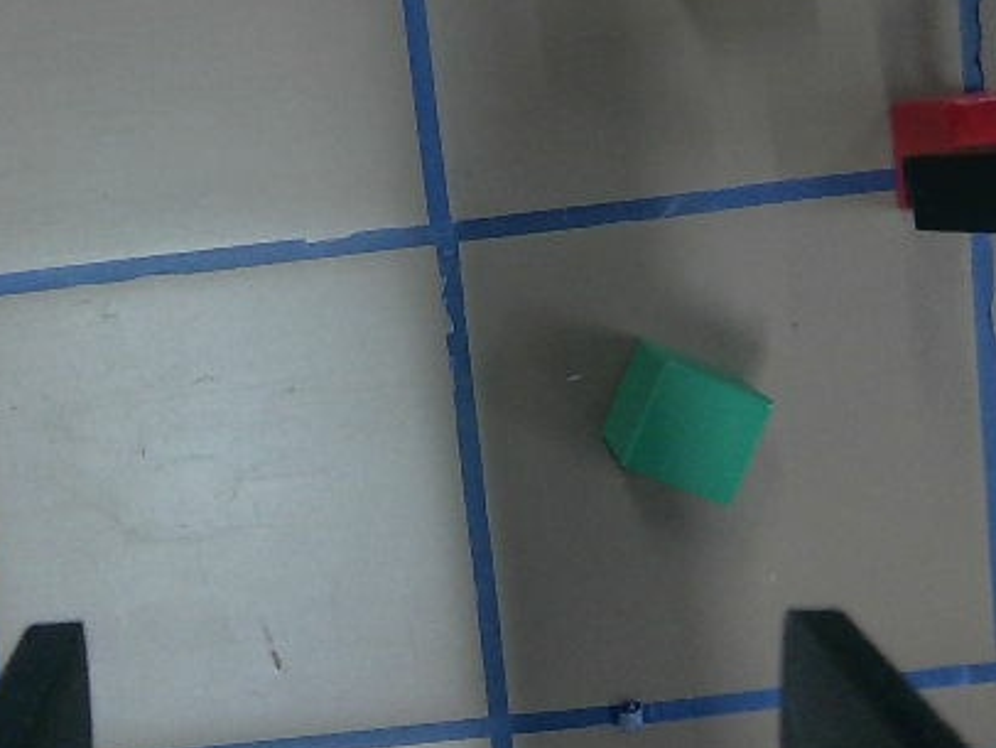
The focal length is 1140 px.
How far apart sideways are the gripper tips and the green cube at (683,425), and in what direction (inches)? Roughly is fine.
right: 5
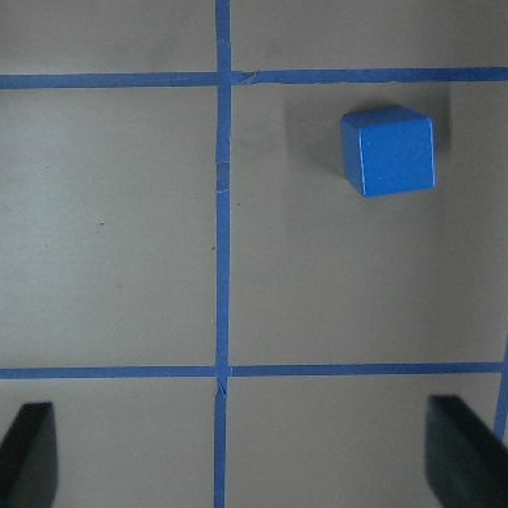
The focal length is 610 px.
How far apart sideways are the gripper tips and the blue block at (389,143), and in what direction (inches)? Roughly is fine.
right: 5
